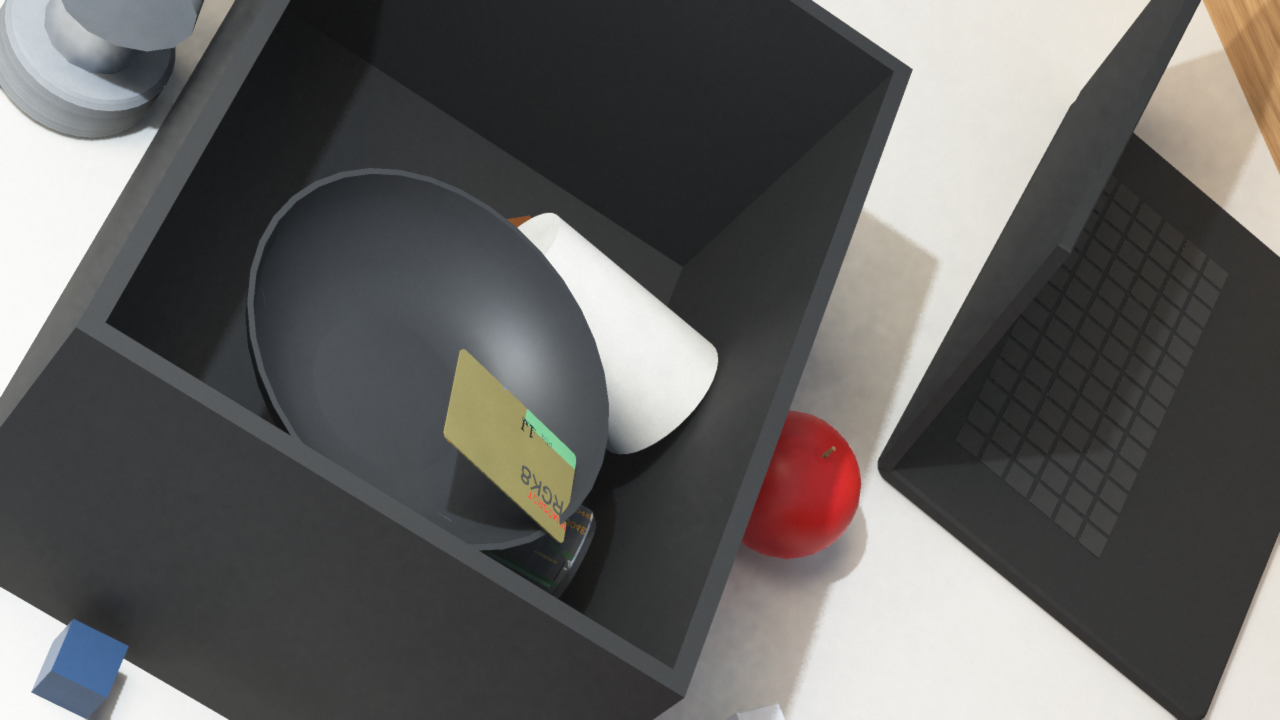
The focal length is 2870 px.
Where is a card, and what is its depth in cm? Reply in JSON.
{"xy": [510, 445], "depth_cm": 129.6}
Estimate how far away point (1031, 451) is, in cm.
168.1
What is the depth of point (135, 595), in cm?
130.1
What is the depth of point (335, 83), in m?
1.56
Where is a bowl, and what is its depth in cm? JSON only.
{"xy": [396, 330], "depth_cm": 135.5}
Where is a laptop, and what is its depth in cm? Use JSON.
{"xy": [1113, 395], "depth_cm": 173.7}
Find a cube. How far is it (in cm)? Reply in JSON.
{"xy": [79, 669], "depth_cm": 130.3}
